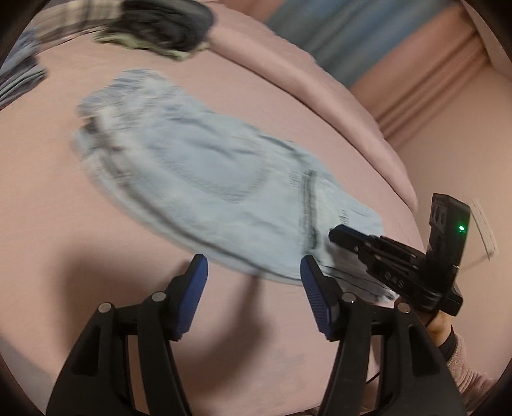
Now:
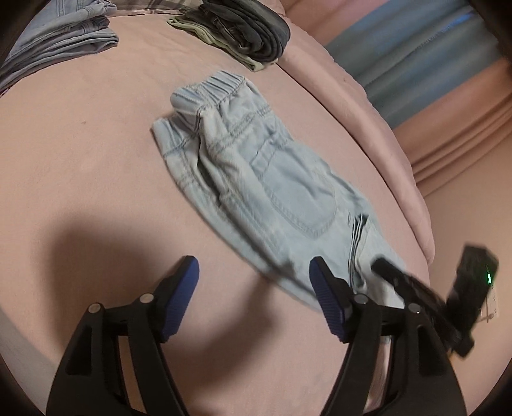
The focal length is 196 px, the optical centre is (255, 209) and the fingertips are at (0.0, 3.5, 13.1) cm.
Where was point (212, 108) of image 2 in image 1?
[110, 105]
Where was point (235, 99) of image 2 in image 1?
[135, 92]
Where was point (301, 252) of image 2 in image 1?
[217, 217]
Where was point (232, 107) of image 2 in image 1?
[132, 99]
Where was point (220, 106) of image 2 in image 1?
[120, 101]
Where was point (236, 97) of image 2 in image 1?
[138, 89]
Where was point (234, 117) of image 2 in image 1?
[131, 107]
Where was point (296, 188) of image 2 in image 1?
[208, 155]
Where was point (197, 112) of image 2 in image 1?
[94, 113]
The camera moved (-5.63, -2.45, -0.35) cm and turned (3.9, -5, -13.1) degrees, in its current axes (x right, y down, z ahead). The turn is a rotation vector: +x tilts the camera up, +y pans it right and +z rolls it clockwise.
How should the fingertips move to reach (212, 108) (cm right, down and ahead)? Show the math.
Same point in image 1: (110, 105)
Lens distortion: too large to triangulate
Depth ≈ 12.7 cm
Right of the camera ≈ -3.1 cm
Down from the camera ≈ -7.4 cm
From the fingertips = (right, down, depth) - fingertips = (-3.1, -7.4, 12.7) - (0.0, 3.5, 13.1) = (-3.1, -10.9, -0.4) cm
Would the fingertips close on that exact spot? no
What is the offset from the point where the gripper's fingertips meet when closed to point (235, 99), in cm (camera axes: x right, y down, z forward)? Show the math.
Same point in image 1: (135, 92)
Lens distortion: too large to triangulate
Depth ≈ 14.9 cm
Right of the camera ≈ -1.8 cm
Down from the camera ≈ -9.4 cm
From the fingertips = (right, down, depth) - fingertips = (-1.8, -9.4, 14.9) - (0.0, 3.5, 13.1) = (-1.8, -12.9, 1.8) cm
Would the fingertips close on that exact spot? no
